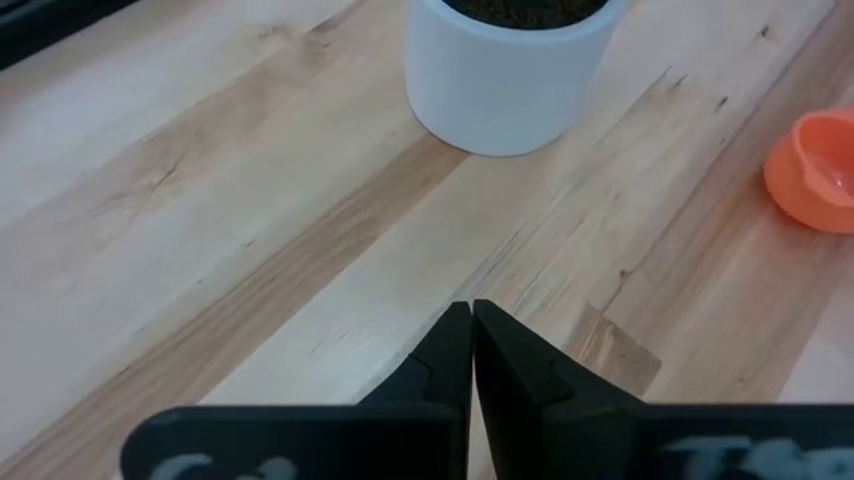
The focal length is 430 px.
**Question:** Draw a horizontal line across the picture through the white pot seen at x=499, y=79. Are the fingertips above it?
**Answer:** no

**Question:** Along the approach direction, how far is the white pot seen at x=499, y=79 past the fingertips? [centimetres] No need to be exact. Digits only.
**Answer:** 10

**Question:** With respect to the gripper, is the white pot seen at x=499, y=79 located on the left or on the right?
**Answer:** right

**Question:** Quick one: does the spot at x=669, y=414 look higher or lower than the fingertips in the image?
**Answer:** lower

